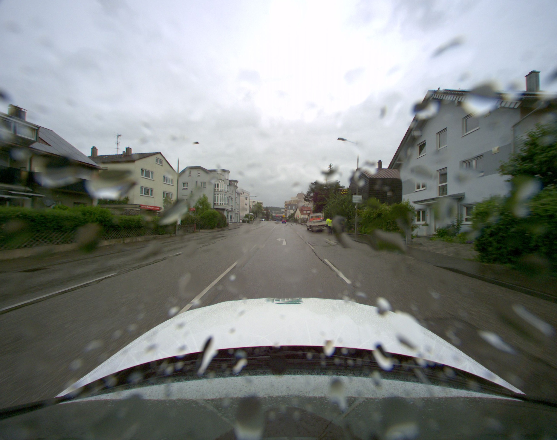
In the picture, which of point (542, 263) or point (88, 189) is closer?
point (542, 263)

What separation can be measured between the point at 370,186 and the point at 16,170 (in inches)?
1343

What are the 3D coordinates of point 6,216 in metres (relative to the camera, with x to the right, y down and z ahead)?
(-10.06, -0.09, 7.61)

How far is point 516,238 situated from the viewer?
17.9ft

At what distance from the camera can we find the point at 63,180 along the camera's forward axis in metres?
17.8

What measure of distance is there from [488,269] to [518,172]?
304cm

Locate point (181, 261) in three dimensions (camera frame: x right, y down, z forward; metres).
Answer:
(-3.77, 1.57, 7.80)

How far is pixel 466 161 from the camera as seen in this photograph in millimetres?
13556

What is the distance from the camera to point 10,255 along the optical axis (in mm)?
7770

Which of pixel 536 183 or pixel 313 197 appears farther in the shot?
pixel 313 197

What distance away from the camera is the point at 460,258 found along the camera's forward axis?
7.46 meters

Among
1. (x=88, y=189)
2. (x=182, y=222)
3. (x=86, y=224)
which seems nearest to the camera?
(x=86, y=224)

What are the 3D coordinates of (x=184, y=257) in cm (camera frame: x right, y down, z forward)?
(-409, 157, 870)

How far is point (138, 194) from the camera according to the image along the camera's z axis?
30346 millimetres

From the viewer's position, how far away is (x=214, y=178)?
44.9 metres

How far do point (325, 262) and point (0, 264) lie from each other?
37.6 ft

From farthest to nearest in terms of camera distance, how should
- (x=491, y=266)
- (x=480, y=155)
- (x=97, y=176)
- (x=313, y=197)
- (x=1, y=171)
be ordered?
(x=313, y=197) > (x=97, y=176) > (x=1, y=171) > (x=480, y=155) > (x=491, y=266)

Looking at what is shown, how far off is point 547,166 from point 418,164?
548 inches

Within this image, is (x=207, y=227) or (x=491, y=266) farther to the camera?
(x=207, y=227)

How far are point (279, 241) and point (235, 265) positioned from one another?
7409 mm

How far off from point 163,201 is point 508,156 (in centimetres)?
3946

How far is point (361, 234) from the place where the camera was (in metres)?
18.1

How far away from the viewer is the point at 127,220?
1326 cm
